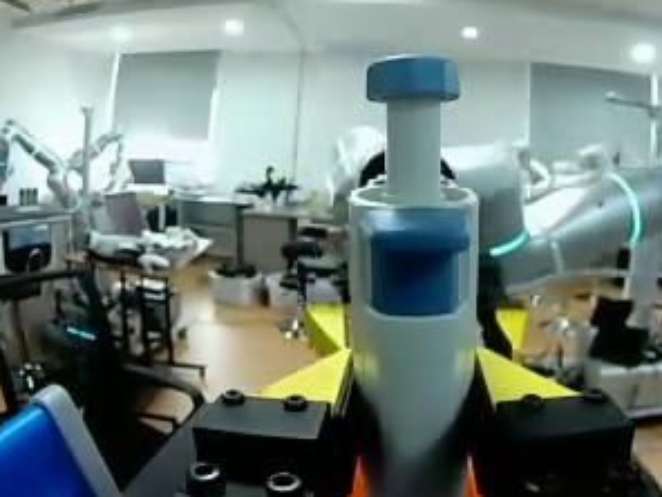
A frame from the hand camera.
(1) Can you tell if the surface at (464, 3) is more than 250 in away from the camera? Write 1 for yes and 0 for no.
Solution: 0
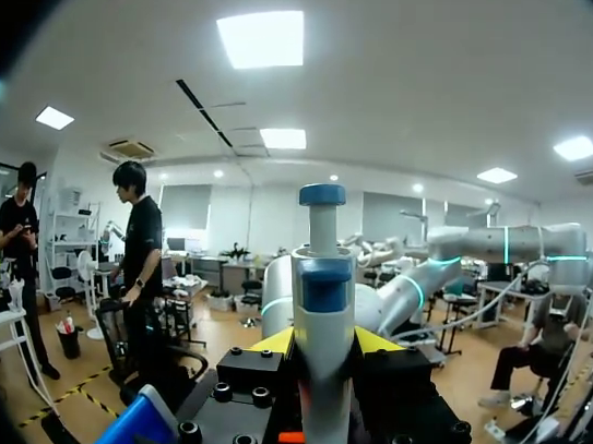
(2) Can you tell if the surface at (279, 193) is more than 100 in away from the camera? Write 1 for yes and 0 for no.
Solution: 1
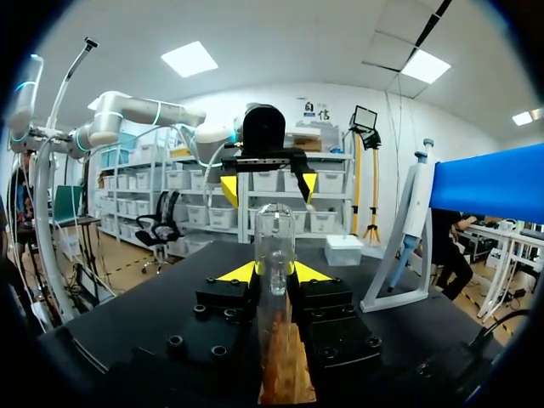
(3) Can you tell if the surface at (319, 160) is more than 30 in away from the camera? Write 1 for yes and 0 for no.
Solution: 1
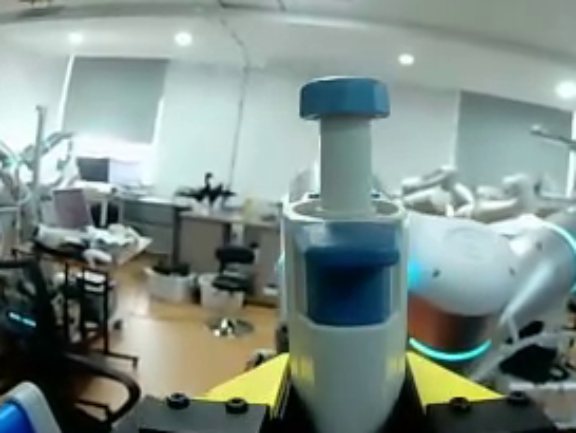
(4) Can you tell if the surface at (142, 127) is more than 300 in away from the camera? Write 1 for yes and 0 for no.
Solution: 0
